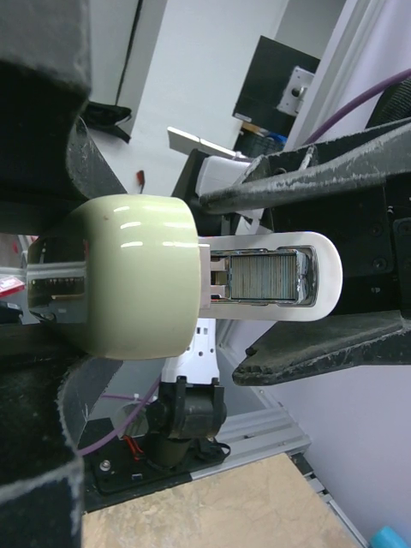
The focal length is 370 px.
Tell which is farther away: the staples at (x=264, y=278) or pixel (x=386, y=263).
pixel (x=386, y=263)
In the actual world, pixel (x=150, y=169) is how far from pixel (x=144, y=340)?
approx. 9.2 ft
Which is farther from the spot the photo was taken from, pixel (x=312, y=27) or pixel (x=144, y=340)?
pixel (x=312, y=27)
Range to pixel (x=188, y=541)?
approx. 1.4 ft
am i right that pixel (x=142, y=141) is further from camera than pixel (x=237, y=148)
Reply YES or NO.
NO
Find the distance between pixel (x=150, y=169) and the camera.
approx. 9.0 ft
